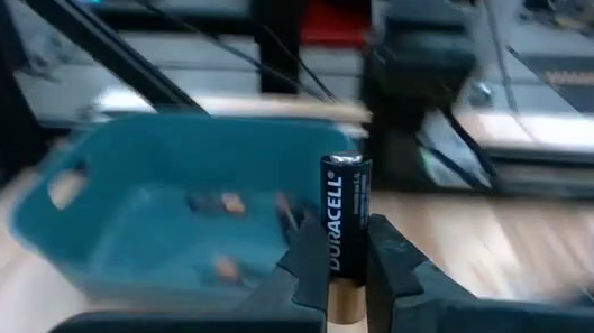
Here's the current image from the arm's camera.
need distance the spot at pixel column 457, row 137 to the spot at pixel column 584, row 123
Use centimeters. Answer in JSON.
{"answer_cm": 19.9}

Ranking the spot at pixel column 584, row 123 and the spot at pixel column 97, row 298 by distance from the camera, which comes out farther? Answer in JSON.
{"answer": "spot at pixel column 584, row 123"}

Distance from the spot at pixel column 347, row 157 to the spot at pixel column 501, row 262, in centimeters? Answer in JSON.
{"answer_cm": 26.0}

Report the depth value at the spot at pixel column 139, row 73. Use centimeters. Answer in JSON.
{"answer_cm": 28.4}

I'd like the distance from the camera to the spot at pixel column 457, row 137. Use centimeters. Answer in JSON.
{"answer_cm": 37.7}

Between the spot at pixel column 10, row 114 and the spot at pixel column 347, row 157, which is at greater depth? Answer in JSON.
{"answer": "spot at pixel column 10, row 114"}

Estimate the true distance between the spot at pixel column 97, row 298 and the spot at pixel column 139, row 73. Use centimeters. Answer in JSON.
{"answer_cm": 17.0}

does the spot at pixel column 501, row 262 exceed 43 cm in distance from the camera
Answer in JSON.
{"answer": false}

